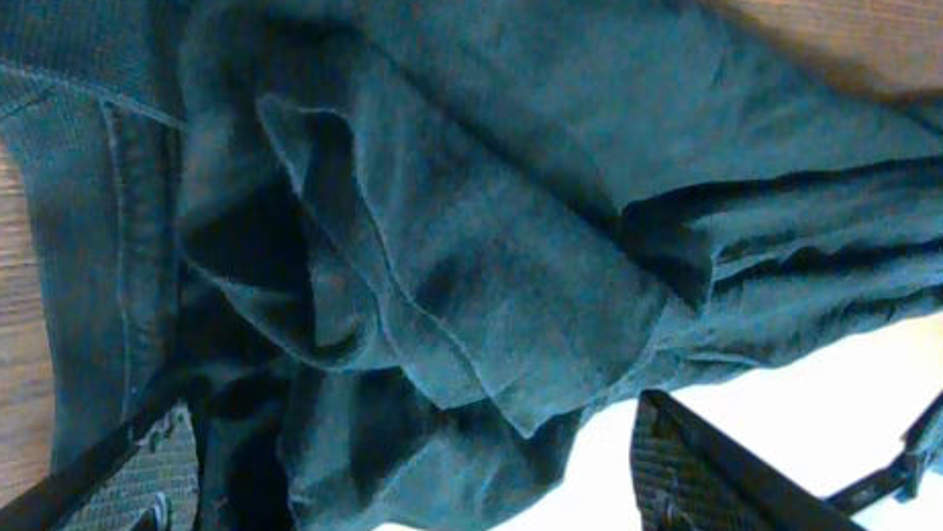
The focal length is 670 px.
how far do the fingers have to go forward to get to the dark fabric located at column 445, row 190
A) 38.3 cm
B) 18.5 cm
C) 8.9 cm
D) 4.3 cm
D) 4.3 cm
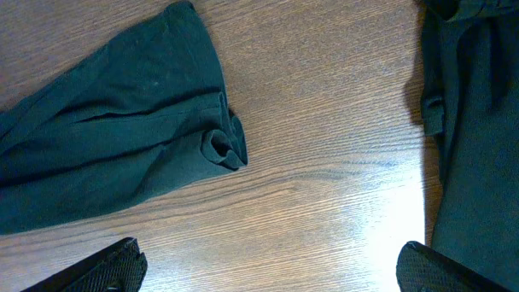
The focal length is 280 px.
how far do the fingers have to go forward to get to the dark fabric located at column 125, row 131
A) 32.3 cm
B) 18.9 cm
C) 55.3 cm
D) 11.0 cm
B) 18.9 cm
